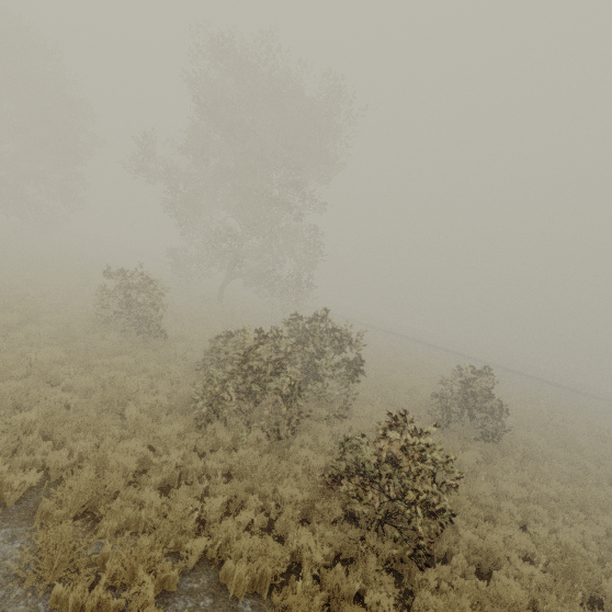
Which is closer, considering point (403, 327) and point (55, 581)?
point (55, 581)

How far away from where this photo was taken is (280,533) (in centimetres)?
652

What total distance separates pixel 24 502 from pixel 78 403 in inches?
119

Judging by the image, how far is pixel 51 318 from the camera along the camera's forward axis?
13.7 m

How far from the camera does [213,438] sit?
8.71 m

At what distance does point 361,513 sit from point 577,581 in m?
4.47

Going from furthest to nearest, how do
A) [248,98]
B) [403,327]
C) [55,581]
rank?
[403,327] → [248,98] → [55,581]

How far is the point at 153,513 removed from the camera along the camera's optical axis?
5573mm

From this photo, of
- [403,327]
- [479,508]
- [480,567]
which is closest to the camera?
[480,567]

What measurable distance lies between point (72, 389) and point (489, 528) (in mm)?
10586

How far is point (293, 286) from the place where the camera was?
27.1m

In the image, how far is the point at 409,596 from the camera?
573 centimetres

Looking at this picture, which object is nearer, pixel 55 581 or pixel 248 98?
pixel 55 581

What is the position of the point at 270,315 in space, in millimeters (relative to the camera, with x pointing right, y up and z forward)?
(-2904, -783, 29441)

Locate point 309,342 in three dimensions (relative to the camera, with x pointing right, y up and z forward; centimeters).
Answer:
(15, -124, 1179)

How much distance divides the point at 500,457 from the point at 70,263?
30.0 meters

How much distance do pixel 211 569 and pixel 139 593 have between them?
4.03 feet

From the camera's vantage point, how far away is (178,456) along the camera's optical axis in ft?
24.9

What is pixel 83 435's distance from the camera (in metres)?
7.44

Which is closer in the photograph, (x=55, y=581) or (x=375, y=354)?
(x=55, y=581)
